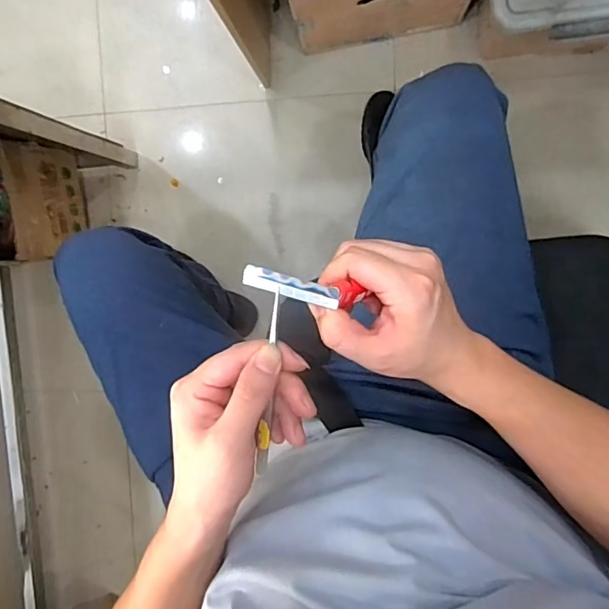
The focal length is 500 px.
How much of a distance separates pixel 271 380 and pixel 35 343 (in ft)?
3.232

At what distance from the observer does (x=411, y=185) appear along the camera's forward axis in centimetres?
47.0

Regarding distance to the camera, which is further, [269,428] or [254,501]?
[254,501]

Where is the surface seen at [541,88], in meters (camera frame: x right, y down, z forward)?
(0.432, -0.396, 0.906)

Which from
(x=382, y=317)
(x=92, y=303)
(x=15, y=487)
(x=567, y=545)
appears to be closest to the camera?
(x=382, y=317)

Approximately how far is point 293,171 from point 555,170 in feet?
1.650

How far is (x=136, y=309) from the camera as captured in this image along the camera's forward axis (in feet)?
1.732

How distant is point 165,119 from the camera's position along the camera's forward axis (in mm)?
999

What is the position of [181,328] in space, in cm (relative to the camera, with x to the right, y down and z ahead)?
(-13.6, 2.6, 54.0)

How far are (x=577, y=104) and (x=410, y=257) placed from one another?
806 millimetres

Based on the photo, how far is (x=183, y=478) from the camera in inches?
12.34

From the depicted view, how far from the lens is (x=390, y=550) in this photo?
12.58 inches

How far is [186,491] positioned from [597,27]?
86.4 cm

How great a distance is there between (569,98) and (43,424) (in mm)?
1276

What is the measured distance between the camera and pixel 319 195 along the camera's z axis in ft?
3.258

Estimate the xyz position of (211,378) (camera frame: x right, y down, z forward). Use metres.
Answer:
(-0.058, 0.045, 0.308)

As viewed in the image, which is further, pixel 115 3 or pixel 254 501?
pixel 115 3

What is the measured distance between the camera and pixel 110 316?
52.4 centimetres

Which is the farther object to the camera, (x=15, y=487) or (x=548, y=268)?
(x=15, y=487)

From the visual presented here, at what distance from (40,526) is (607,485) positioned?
3.918ft

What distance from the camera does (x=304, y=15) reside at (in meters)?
0.795

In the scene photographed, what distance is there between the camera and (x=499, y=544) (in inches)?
13.39

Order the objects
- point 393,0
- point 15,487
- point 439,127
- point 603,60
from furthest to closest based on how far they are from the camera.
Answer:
point 15,487 → point 603,60 → point 393,0 → point 439,127
